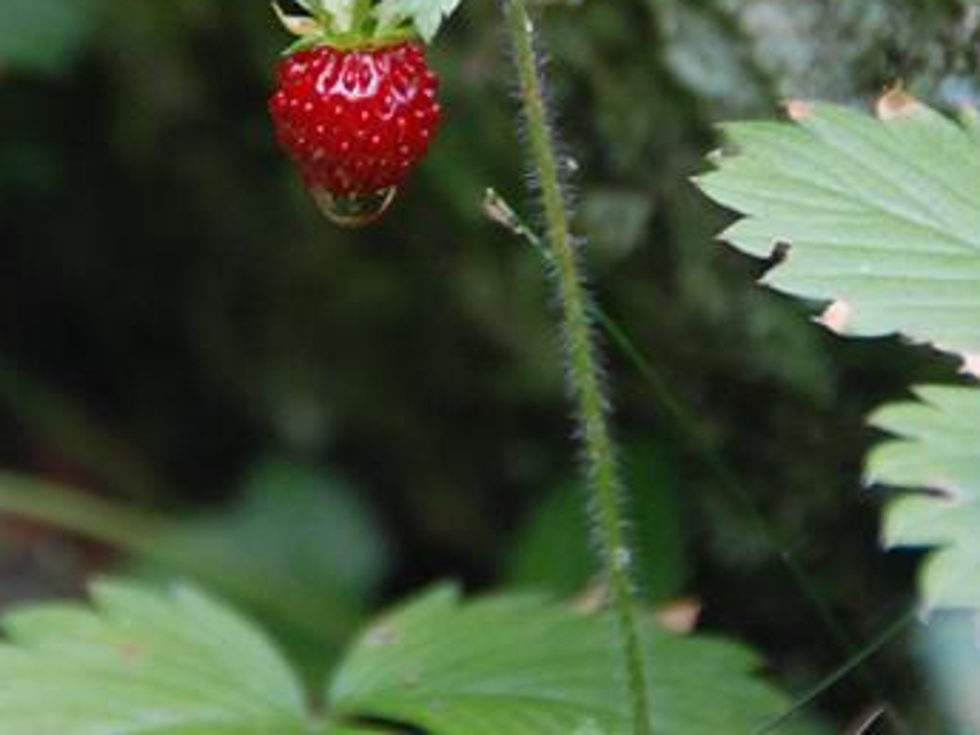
<question>Which object, the wild strawberry or the spot at (887,15), has more distance to the camera?</question>
<answer>The spot at (887,15) lies farther out.</answer>
<question>Which object, the spot at (633,101) or the strawberry calyx near (343,18), has more distance to the camera?</question>
<answer>The spot at (633,101) lies farther out.</answer>
<question>How far is the strawberry calyx near (343,18) located from the wild strawberry near (354,123)? No need to be exact.</question>
<answer>I get 7 millimeters.</answer>
<question>Is the gap between the camera and the spot at (525,289) smaller than 120 millimeters?</question>
<answer>No</answer>
<question>Range to the spot at (850,391)? No need to be exact.</question>
<answer>Estimated at 245 millimeters.</answer>
